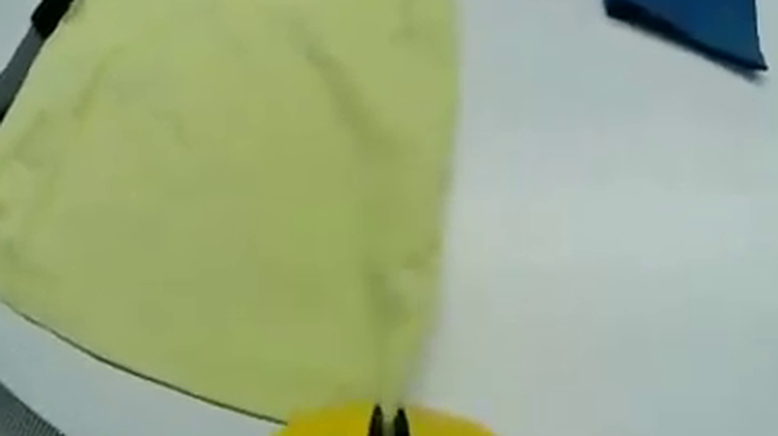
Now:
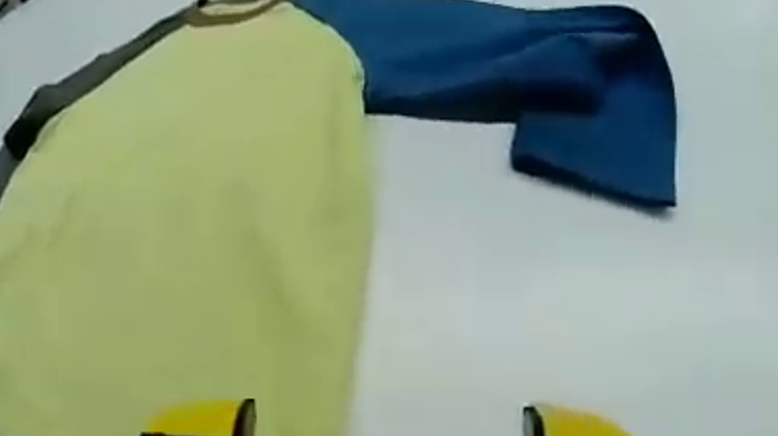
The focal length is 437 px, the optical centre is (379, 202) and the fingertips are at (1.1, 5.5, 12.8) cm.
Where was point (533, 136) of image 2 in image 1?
out of view
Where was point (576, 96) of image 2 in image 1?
out of view
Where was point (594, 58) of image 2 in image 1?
out of view
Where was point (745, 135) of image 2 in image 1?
out of view
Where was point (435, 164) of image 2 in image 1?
[525, 1]
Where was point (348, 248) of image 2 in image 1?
[438, 73]
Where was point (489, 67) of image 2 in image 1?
out of view
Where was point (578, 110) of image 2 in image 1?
out of view
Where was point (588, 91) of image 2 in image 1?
out of view
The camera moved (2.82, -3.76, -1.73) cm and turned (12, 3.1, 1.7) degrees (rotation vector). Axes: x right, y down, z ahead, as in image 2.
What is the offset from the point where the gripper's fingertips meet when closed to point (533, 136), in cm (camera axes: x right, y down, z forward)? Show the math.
Same point in image 1: out of view, so can't triangulate
Estimated depth ≈ 21.2 cm
Right of the camera ≈ 7.9 cm
Down from the camera ≈ -3.4 cm
From the fingertips = (right, down, depth) - fingertips = (7.9, -3.4, 21.2) - (1.1, 5.5, 12.8) = (6.8, -8.9, 8.4) cm
Would the fingertips close on that exact spot? no
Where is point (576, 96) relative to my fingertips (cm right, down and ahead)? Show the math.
Same point in image 1: out of view, so can't triangulate
Estimated depth ≈ 22.2 cm
Right of the camera ≈ 11.0 cm
Down from the camera ≈ -6.0 cm
From the fingertips = (right, down, depth) - fingertips = (11.0, -6.0, 22.2) - (1.1, 5.5, 12.8) = (9.9, -11.5, 9.4) cm
Would the fingertips close on that exact spot? no
